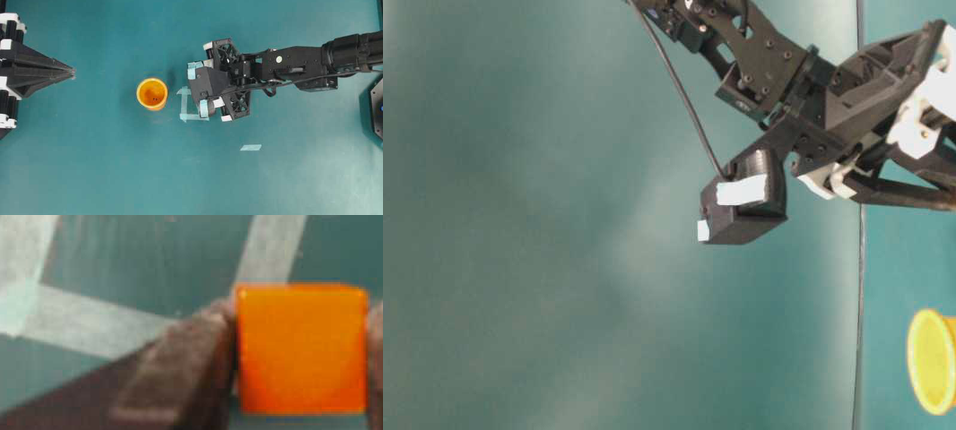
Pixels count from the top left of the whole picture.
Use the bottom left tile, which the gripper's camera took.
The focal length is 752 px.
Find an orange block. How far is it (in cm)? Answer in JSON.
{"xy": [301, 350], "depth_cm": 14.6}
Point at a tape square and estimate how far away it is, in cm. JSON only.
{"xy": [145, 231], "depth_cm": 16.3}
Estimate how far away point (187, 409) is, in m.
0.10
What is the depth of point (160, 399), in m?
0.10
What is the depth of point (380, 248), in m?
0.18
